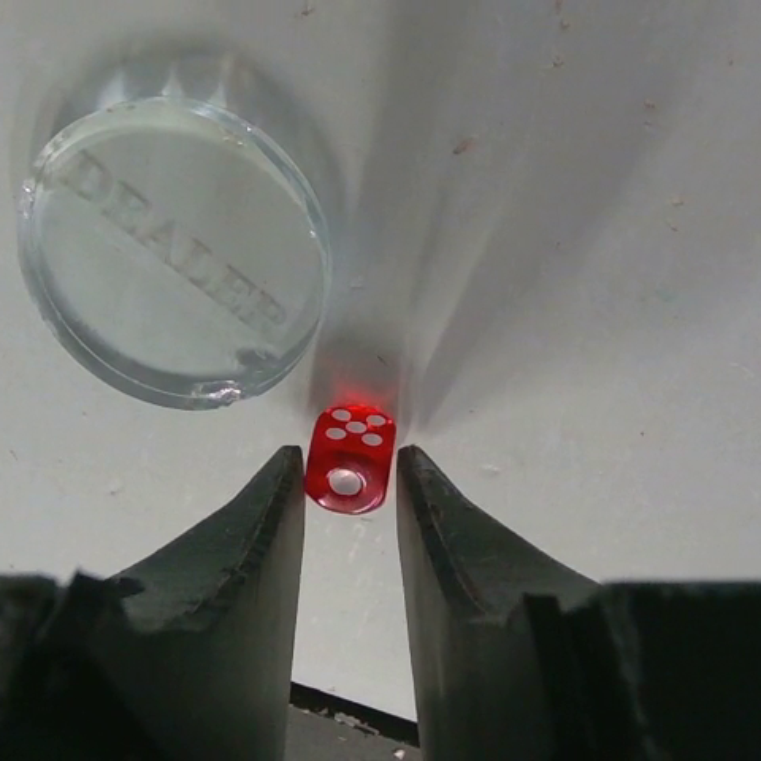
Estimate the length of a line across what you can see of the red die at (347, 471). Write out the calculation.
Physical size ~ 2.6 cm
Opposite edges: (341, 512), (360, 396)
Apparent size = sqrt((360 - 341)**2 + (512 - 396)**2) = 118 px
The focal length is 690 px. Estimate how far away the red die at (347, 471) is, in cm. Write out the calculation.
Depth = focal length * physical size / apparent size = 690 * 2.6 / 118 = 15.2 cm
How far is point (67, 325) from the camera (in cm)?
14.7
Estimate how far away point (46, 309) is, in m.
0.145
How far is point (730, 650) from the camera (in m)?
0.031
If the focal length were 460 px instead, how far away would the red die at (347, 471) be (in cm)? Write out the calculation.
Depth = focal length * physical size / apparent size = 460 * 2.6 / 118 = 10.1 cm
